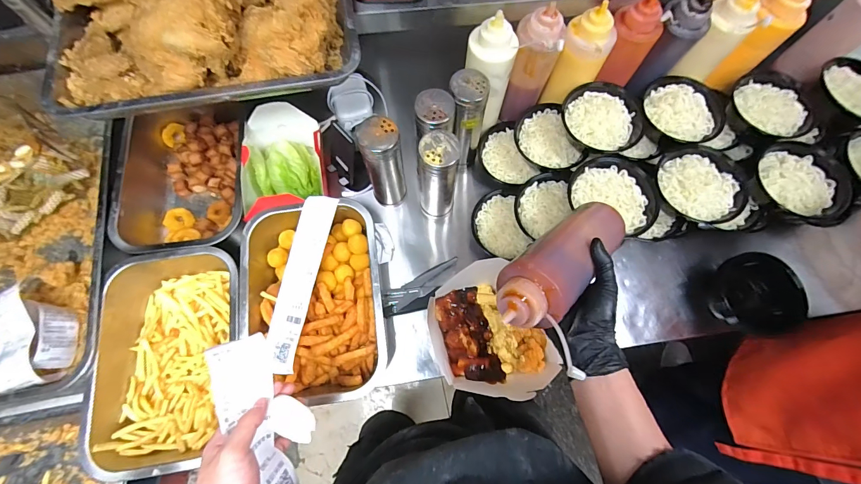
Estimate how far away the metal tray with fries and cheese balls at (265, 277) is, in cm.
60.0
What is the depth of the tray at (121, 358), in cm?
57.5
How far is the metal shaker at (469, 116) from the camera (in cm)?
65.4
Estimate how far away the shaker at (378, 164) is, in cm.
62.1
